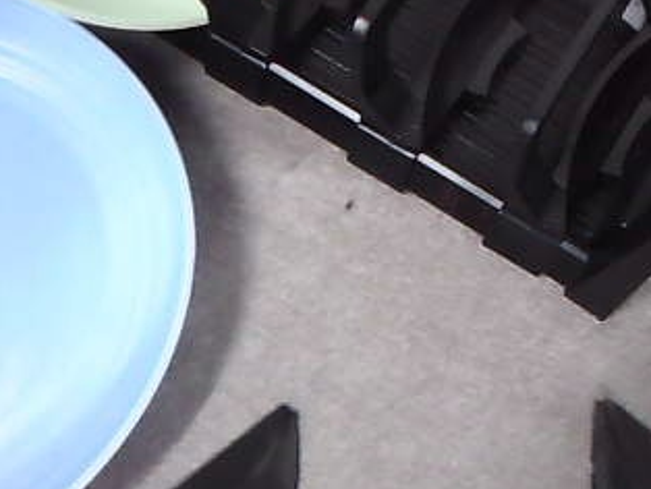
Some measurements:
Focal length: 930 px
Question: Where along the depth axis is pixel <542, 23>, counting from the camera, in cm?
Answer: The camera is 34.4 cm from pixel <542, 23>.

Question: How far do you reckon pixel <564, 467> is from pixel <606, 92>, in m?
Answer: Looks like 0.129 m.

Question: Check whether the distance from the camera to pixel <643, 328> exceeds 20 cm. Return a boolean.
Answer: True

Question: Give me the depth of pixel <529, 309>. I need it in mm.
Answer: Close to 317 mm.

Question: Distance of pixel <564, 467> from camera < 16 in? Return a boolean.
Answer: True

